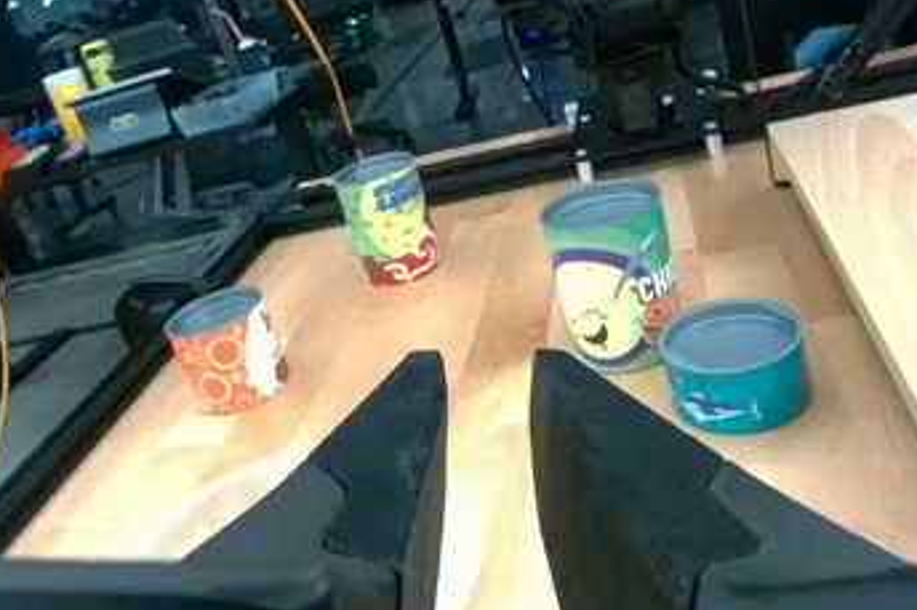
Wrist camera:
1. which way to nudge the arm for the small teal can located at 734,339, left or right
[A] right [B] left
A
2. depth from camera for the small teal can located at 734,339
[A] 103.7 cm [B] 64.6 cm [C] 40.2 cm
C
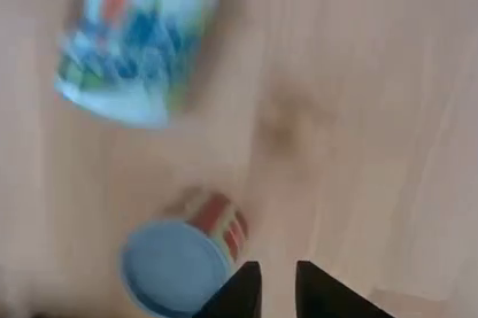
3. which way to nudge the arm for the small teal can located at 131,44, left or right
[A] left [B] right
A
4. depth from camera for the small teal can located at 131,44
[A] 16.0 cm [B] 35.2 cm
A
